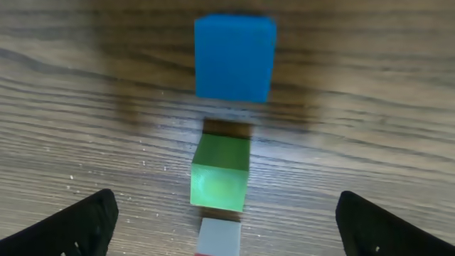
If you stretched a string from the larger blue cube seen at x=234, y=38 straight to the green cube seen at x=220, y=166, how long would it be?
Close to 2.1 inches.
